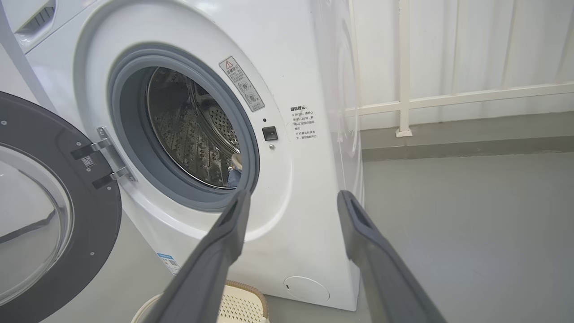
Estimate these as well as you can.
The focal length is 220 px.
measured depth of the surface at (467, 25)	80 cm
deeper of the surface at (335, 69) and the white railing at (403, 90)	the white railing at (403, 90)
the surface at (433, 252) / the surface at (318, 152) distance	52 cm
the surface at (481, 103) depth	98 cm
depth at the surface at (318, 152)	31 cm
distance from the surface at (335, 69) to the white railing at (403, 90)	77 cm
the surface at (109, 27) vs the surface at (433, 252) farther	the surface at (433, 252)
